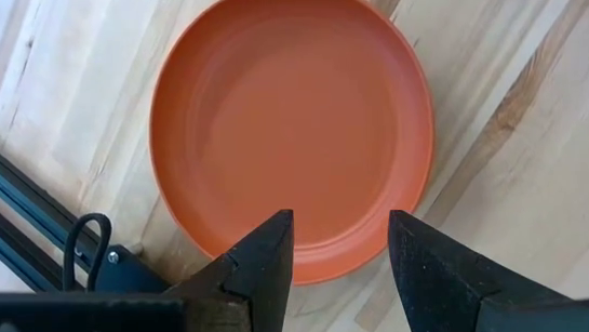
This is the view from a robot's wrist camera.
<question>distance from camera to the spot at column 242, row 283? A rough figure will do.</question>
<answer>63 mm</answer>
<question>What's the straight distance from the orange-red plate at column 289, row 124 over to the spot at column 395, row 88? A rough figure will do.</question>
<answer>78 mm</answer>
<question>Give me the direct distance from the spot at column 242, row 283 to the spot at column 510, row 146. A rough figure will do.</question>
<answer>208 mm</answer>
<question>Which one is closer up, the orange-red plate at column 289, row 124 or the spot at column 447, row 95?</question>
<answer>The spot at column 447, row 95</answer>
